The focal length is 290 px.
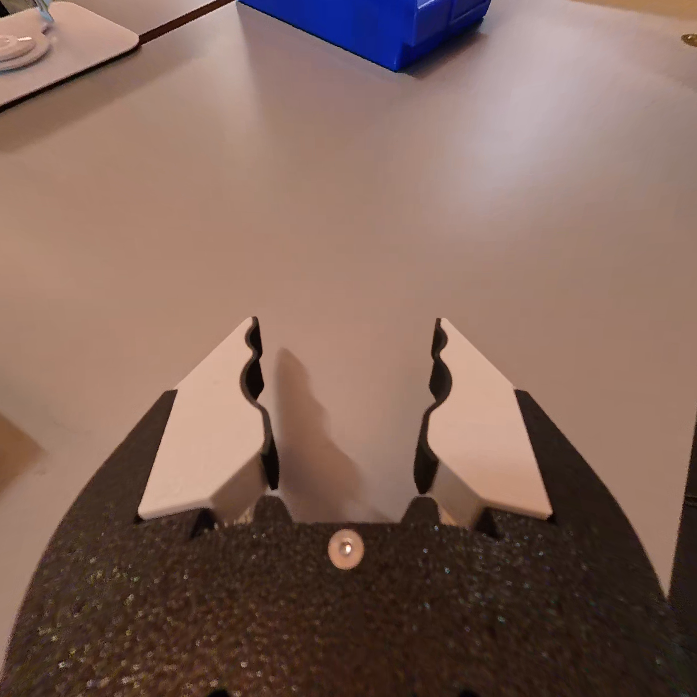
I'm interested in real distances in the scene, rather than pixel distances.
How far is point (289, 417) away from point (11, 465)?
5.48 inches

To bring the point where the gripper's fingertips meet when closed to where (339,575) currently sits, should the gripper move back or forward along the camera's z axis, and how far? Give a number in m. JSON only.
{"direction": "back", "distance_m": 0.106}

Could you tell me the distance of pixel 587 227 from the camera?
222 mm

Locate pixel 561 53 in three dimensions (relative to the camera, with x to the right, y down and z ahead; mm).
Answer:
(244, -337, 334)

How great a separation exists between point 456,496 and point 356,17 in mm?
435

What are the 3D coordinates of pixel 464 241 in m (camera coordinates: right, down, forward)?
(0.085, -0.078, 0.214)

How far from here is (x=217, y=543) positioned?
51 mm

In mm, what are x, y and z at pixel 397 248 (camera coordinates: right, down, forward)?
(35, -72, 211)

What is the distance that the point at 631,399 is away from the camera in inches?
6.57

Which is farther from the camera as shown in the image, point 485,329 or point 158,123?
point 158,123

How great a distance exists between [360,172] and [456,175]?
0.080 meters

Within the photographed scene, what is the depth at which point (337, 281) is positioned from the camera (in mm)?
198

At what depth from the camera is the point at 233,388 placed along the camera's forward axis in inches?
3.52

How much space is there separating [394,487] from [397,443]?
22mm

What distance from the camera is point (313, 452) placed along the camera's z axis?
0.152 meters

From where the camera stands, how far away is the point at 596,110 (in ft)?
0.945

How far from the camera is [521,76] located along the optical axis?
312 mm

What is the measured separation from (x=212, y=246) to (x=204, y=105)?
0.593ft

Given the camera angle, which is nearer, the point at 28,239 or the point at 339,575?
the point at 339,575

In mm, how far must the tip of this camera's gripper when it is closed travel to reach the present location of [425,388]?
60

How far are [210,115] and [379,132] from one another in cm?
15.8

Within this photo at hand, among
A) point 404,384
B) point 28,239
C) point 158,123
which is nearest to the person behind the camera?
point 404,384

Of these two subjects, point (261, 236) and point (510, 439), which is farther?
point (261, 236)

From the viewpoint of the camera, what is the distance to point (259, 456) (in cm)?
7.0

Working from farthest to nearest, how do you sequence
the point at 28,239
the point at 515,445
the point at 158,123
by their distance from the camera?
the point at 158,123
the point at 28,239
the point at 515,445

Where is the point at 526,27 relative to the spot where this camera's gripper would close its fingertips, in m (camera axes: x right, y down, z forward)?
(0.220, -0.382, 0.208)

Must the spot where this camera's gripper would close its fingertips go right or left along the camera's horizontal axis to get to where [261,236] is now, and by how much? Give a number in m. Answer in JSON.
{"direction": "left", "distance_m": 0.064}
